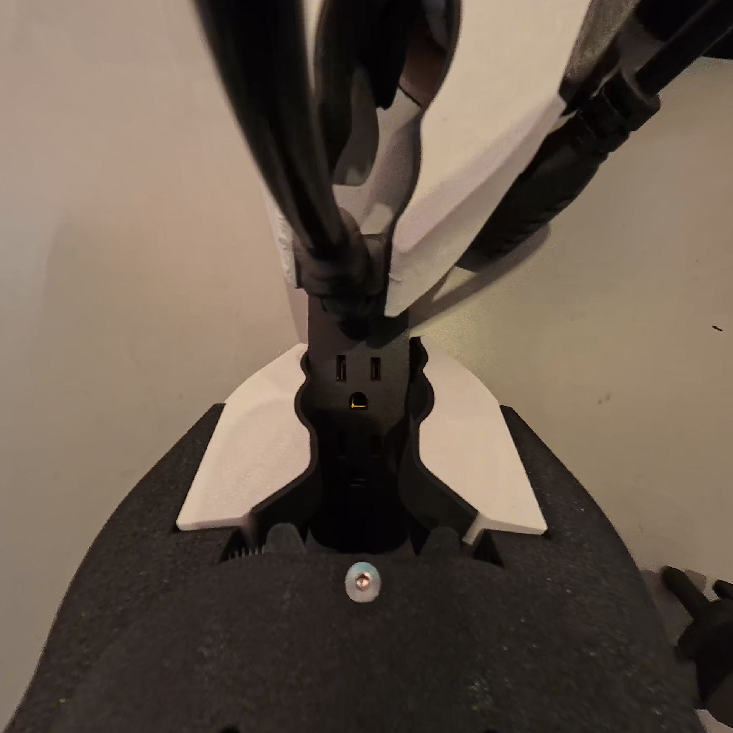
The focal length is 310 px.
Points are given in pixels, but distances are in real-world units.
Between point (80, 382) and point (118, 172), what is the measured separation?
0.360 ft

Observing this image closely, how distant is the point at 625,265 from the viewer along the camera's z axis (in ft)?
0.473

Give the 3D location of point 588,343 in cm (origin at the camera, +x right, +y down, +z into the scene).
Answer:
(10.3, -1.0, 14.2)

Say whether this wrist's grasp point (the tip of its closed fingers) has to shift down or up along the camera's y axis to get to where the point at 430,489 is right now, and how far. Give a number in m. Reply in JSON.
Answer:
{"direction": "down", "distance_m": 0.036}

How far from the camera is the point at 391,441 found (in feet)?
0.385

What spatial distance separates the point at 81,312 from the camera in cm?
15.4

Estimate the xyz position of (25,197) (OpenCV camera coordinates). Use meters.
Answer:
(-0.178, -0.088, 0.161)

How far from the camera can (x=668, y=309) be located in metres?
0.141

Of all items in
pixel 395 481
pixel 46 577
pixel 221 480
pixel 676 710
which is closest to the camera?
pixel 676 710

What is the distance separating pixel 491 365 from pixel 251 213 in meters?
0.139

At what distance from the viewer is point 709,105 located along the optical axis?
149 mm

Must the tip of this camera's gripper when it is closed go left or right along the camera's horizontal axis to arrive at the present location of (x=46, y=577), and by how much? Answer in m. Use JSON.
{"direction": "left", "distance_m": 0.148}

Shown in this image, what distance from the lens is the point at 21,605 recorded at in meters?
0.142

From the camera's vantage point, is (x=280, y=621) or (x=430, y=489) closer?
(x=280, y=621)

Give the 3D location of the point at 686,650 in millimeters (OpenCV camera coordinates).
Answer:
(103, 91, 99)

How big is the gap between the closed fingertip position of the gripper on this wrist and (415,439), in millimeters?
70

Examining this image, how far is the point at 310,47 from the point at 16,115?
21.3cm

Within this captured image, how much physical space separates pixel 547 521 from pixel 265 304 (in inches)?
5.43

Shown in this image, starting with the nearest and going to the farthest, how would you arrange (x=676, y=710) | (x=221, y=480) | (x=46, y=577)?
(x=676, y=710) < (x=221, y=480) < (x=46, y=577)

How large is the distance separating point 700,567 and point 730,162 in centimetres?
18.5

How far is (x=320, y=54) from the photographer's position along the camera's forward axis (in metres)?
0.065

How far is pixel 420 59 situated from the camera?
0.101 metres

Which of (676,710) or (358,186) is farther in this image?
(358,186)

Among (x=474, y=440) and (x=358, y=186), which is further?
(x=358, y=186)

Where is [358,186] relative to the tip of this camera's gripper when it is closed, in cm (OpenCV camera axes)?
(-0.3, -8.1, 0.9)

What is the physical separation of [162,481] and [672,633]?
0.667 ft

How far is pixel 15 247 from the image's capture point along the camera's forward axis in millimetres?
158
